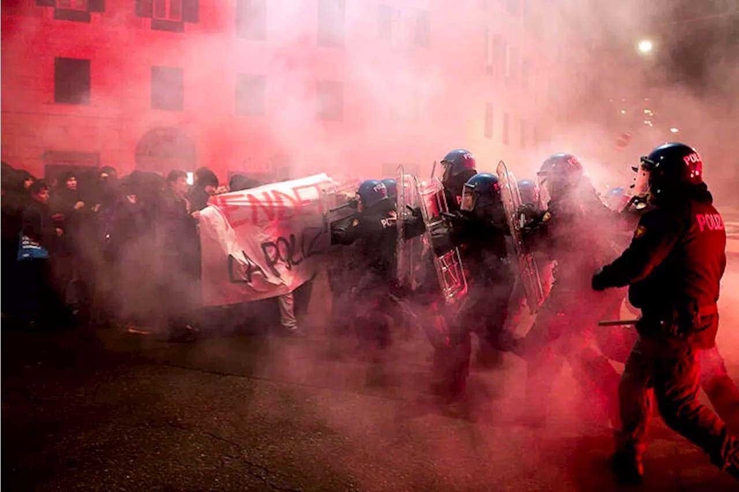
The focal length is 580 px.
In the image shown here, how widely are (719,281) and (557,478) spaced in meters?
1.07

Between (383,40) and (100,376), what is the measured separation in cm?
978

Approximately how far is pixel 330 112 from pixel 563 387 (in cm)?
1203

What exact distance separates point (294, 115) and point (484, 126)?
5.76 meters

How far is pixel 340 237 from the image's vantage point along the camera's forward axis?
4.15 meters

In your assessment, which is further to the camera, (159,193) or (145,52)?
(145,52)

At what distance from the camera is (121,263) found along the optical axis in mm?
5199

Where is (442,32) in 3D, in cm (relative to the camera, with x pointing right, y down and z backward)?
(129, -378, -1020)

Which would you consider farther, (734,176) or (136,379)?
(734,176)

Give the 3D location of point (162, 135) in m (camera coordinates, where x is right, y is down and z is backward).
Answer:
(-5.46, -2.92, -15.22)

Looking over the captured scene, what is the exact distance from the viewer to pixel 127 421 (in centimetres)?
297

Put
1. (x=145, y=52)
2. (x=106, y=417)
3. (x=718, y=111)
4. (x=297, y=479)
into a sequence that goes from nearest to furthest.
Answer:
1. (x=297, y=479)
2. (x=106, y=417)
3. (x=718, y=111)
4. (x=145, y=52)

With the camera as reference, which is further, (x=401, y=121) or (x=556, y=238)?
(x=401, y=121)

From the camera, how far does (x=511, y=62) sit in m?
11.6

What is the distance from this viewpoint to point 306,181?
16.9 feet

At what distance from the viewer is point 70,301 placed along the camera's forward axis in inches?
206

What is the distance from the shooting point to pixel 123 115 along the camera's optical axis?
1489 centimetres

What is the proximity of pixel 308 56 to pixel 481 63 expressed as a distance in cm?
431

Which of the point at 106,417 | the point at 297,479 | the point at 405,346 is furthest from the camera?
the point at 405,346

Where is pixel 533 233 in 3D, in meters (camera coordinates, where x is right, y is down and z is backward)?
(0.92, -0.07, -3.24)

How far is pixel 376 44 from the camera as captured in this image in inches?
474

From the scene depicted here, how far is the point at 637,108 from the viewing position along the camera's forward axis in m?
8.77

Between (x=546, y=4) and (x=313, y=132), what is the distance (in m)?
9.23
